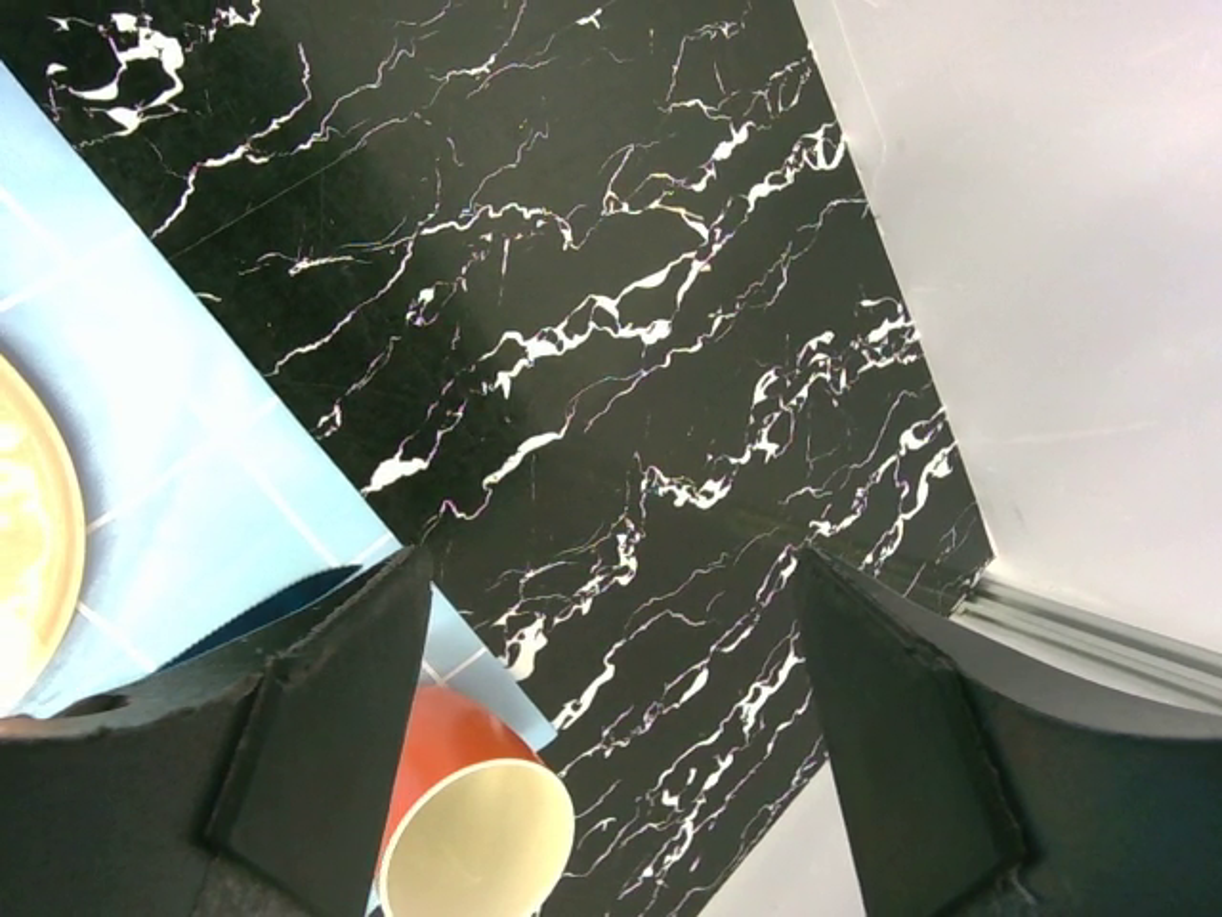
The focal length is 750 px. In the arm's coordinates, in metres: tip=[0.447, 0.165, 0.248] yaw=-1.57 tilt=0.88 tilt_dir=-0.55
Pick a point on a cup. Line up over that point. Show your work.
Cup: at (478, 845)
Spot straight below the gripper: (346, 445)
Error right in the image ≈ 0.033 m
Error up in the image ≈ -0.179 m
Image right, in the arm's axes = (cos(yaw), sin(yaw)) = (cos(-1.57), sin(-1.57)) = (0.001, -1.000)
Image up, in the arm's axes = (-sin(yaw), cos(yaw)) = (1.000, 0.001)
Move = error right × image right + error up × image up = 0.033 × (0.001, -1.000) + (-0.179) × (1.000, 0.001) = (-0.179, -0.033) m
Goal = tip + move = (0.447, 0.165) + (-0.179, -0.033) = (0.268, 0.132) m
Distance to move = √((-0.179)² + (-0.033)²) = 0.182 m
Already lined up (within 0.02 m)? 0.182 ≥ 0.02, so no
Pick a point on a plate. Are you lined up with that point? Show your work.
Plate: at (41, 488)
Spot straight below the gripper: (346, 445)
Error right in the image ≈ -0.114 m
Error up in the image ≈ -0.006 m
Image right, in the arm's axes = (cos(yaw), sin(yaw)) = (cos(-1.57), sin(-1.57)) = (0.001, -1.000)
Image up, in the arm's axes = (-sin(yaw), cos(yaw)) = (1.000, 0.001)
Move = error right × image right + error up × image up = -0.114 × (0.001, -1.000) + (-0.006) × (1.000, 0.001) = (-0.006, 0.114) m
Goal = tip + move = (0.447, 0.165) + (-0.006, 0.114) = (0.441, 0.279) m
Distance to move = √((-0.006)² + 0.114²) = 0.114 m
Lined up (within 0.02 m)? 0.114 ≥ 0.02, so no
